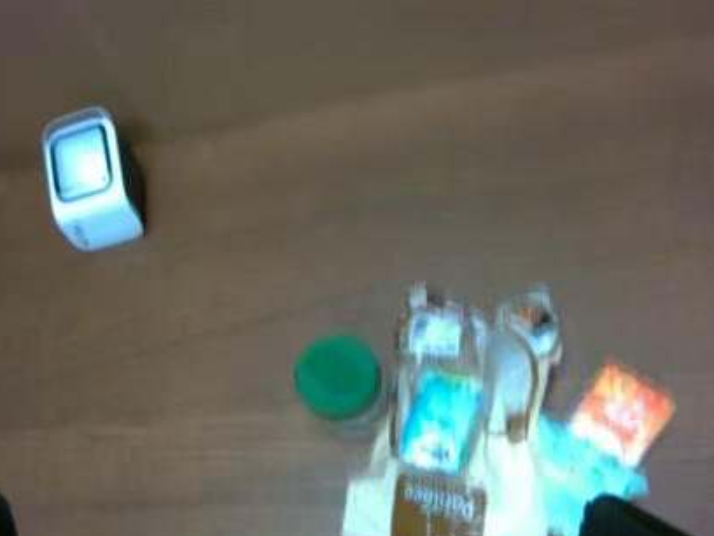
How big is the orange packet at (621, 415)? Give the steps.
Actual size ≈ 6.2 cm
Edge pixels: (603, 446), (644, 377)
Apparent size = √((644 - 603)² + (446 - 377)²) = 80 px
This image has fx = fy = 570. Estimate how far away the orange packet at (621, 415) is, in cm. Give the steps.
Depth = focal length · actual size / apparent size = 570 · 6.2 / 80 = 44.2 cm
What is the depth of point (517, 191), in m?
0.565
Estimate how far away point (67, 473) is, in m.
0.557
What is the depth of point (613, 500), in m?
0.088
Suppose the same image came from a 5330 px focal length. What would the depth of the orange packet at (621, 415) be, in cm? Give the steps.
Depth = focal length · actual size / apparent size = 5330 · 6.2 / 80 = 413.1 cm
